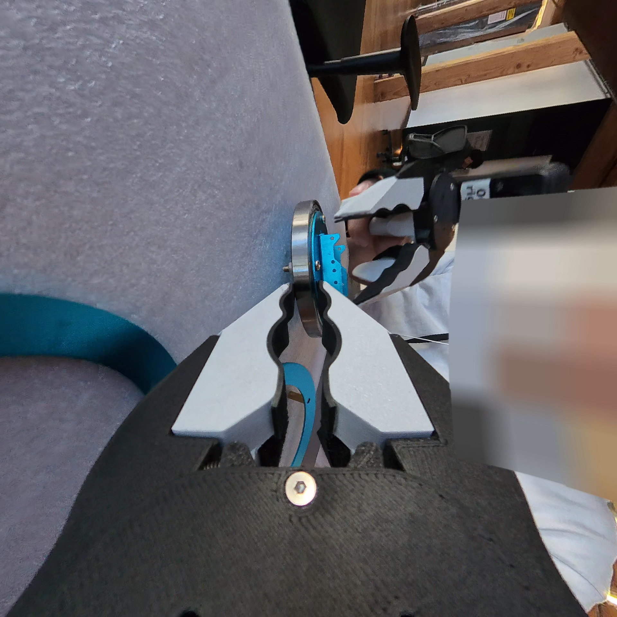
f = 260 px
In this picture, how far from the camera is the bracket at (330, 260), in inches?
6.5
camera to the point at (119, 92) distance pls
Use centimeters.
8.0
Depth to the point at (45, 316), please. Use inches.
2.7
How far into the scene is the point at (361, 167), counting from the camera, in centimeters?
279.6
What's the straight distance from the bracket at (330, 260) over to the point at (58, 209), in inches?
4.9
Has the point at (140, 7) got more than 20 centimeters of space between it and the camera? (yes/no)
No.
